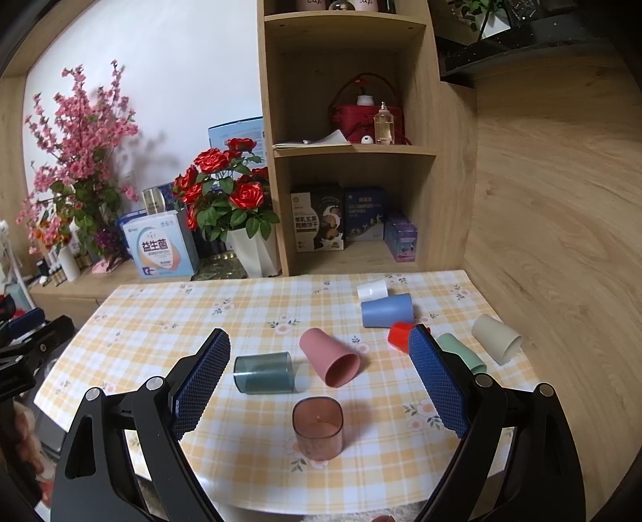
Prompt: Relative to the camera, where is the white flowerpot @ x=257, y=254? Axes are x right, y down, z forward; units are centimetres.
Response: [-17.1, -3.4, 69.8]

